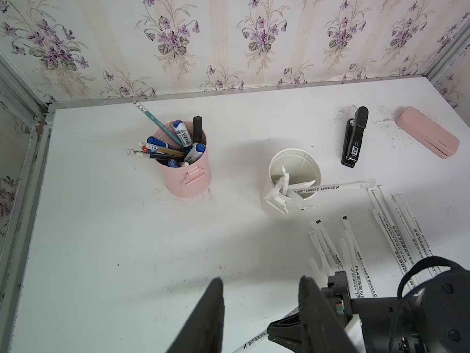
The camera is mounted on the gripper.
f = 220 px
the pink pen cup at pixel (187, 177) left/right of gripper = left
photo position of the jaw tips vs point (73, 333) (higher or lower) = higher
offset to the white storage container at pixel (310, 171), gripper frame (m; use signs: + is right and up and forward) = (0.08, -0.11, 0.30)
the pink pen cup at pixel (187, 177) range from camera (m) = 0.37
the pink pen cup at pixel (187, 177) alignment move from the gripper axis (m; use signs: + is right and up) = (-0.13, -0.10)
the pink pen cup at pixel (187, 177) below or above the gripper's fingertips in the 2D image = above
